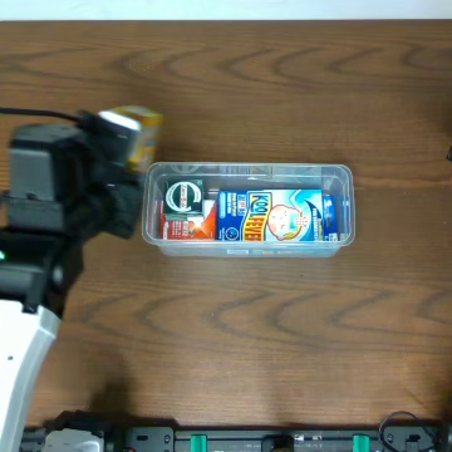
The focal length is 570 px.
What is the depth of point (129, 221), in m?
0.628
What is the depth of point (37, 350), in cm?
46.2
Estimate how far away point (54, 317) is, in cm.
48.1
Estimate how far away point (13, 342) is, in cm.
43.9
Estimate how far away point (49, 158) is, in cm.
47.9
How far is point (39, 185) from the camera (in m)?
0.489
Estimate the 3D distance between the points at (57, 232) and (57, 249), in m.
0.039
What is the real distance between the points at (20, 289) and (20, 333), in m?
0.035
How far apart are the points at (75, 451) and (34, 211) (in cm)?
29.4
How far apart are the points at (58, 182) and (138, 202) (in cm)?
12.3
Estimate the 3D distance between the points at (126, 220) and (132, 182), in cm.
4.2
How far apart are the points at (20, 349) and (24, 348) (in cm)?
0.3
